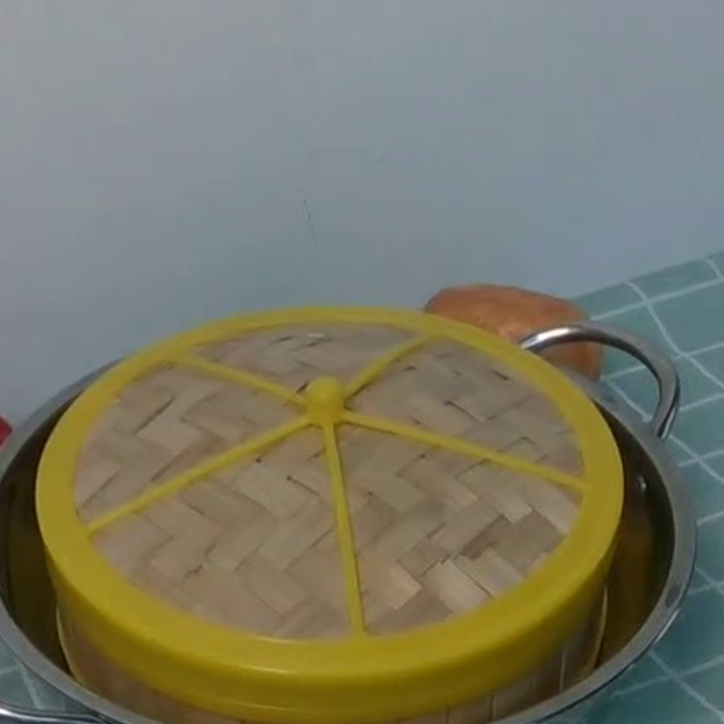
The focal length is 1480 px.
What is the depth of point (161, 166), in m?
0.650
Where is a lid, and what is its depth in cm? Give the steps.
Pixel: (334, 470)
Opposite edges: (40, 515), (618, 515)
Size in pixels = 618 - 40 = 578 px
Real size: about 20.8 cm
Distance from the camera = focal length * real size / size in pixels = 1480 * 20.8 / 578 = 53.3 cm
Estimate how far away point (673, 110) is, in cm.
76.1
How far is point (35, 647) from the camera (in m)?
0.515
